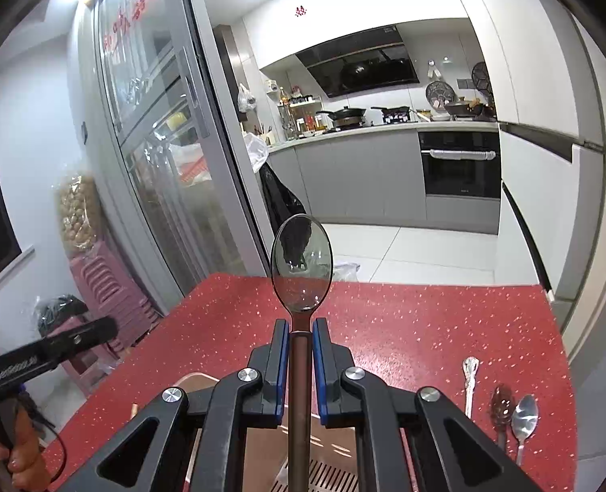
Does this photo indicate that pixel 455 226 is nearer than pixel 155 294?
No

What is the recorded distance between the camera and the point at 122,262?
1.162m

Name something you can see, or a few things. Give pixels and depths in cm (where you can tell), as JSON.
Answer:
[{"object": "red table", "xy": [426, 324], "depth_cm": 31.6}, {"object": "pink caddy", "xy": [263, 456]}, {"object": "fork", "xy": [469, 375], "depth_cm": 21.2}, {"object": "spoon", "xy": [300, 264], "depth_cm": 10.7}]

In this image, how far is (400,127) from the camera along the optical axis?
1469mm

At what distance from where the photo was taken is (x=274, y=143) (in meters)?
2.215

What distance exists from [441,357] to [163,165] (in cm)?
81.2

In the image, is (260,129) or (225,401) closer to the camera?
(225,401)

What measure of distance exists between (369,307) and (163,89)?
67.9cm

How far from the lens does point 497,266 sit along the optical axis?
973mm

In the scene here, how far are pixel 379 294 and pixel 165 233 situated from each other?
0.883m

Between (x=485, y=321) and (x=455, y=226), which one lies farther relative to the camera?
(x=455, y=226)

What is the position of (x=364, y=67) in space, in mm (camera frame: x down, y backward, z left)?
(-1572, -1696, -540)

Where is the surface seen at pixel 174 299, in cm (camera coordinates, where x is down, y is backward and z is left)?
(25.7, -109.1, 64.0)

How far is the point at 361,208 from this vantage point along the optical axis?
1.976 meters

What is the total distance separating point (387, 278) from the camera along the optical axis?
1347 millimetres

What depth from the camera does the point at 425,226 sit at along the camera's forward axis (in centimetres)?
170.5

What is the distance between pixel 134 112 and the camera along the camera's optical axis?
0.591 meters

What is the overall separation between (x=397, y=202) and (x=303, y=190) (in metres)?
0.867
